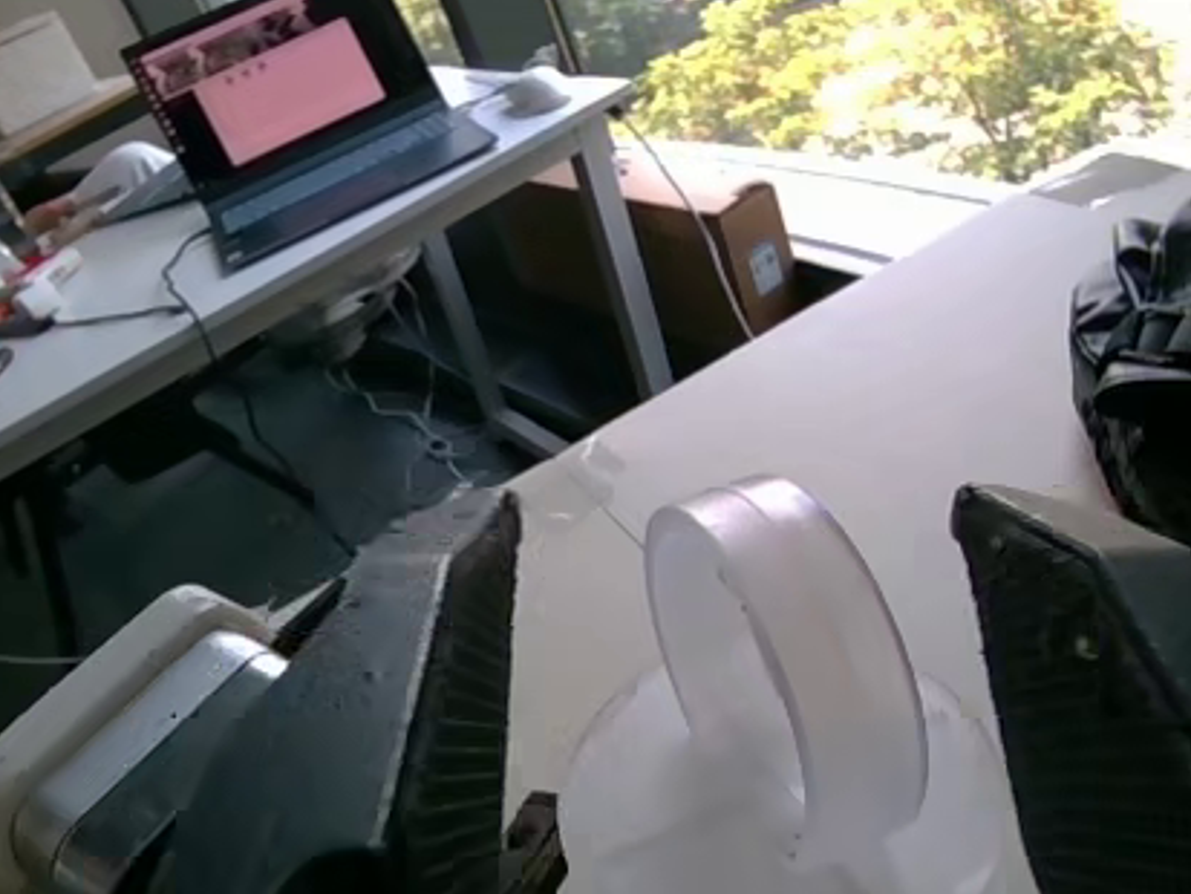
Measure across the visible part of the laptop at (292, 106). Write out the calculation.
Real size ≈ 23.8 cm
Edge pixels: (183, 160), (413, 47)
Apparent size = √((413 − 183)² + (160 − 47)²) = 256 px
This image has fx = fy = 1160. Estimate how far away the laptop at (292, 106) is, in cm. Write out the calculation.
Depth = focal length × real size / apparent size = 1160 × 23.8 / 256 = 107.8 cm
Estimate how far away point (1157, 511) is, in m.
0.406
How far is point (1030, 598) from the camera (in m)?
0.087
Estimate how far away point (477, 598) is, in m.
0.082
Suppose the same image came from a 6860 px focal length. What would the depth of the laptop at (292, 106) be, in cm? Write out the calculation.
Depth = focal length × real size / apparent size = 6860 × 23.8 / 256 = 637.8 cm
